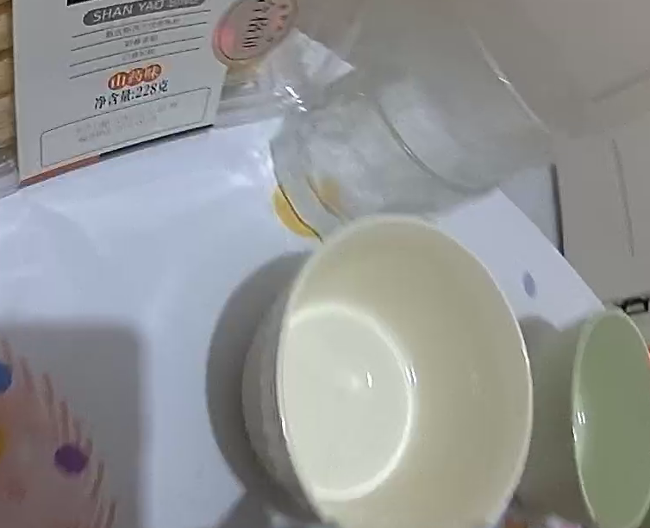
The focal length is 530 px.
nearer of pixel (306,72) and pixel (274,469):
pixel (274,469)
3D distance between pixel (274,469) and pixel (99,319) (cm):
7.8
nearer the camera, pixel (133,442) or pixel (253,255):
pixel (133,442)
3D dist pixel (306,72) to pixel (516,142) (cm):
10.4
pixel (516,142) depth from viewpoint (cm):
15.4
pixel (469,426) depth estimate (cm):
21.4
